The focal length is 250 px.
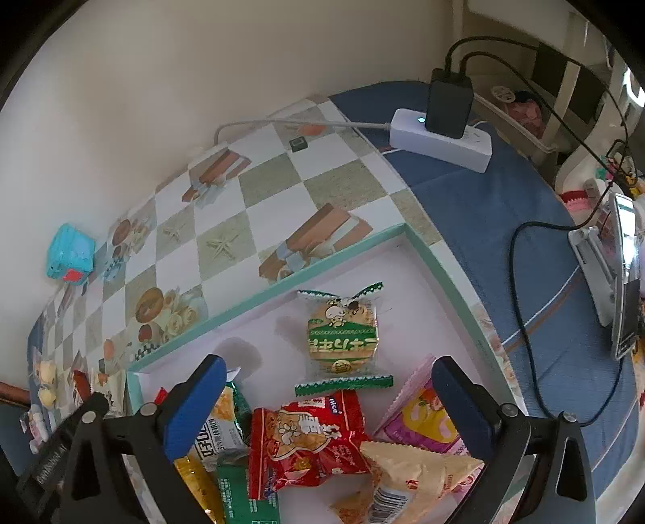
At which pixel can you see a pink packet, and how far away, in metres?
[415, 423], 0.123 metres

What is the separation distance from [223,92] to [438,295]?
0.355m

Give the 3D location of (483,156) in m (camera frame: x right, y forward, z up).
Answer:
(0.163, 0.196, 0.133)

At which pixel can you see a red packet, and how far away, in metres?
(306, 435), 0.122 metres

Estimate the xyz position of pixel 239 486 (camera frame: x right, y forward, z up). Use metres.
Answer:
(-0.060, 0.120, -0.138)

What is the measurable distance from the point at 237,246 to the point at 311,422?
17.3cm

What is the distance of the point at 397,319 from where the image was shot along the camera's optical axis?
17.9 cm

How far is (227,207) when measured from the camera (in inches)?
9.91

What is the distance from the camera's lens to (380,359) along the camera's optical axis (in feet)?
0.562

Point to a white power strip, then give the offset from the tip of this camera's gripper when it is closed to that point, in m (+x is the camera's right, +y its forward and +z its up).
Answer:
[440,139], offset (0.115, 0.076, 0.186)

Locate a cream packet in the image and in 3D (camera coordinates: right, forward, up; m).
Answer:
(419, 472), at (0.045, 0.089, -0.092)

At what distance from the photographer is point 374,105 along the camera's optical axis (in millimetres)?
279

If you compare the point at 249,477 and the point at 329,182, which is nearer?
the point at 249,477

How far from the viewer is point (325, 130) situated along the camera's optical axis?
0.879 feet

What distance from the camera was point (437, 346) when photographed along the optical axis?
0.166 m

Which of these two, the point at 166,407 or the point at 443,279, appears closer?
the point at 166,407

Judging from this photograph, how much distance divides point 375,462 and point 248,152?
336 millimetres

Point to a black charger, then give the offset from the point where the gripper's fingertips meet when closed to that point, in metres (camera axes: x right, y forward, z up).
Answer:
(450,103), offset (0.112, 0.033, 0.203)

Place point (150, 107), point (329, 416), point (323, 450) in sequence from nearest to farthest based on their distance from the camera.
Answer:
point (323, 450) → point (329, 416) → point (150, 107)

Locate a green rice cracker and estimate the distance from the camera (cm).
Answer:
(343, 337), 16.1 cm

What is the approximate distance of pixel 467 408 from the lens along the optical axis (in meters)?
0.070

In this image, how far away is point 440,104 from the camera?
168mm

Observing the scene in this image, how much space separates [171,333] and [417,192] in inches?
11.00
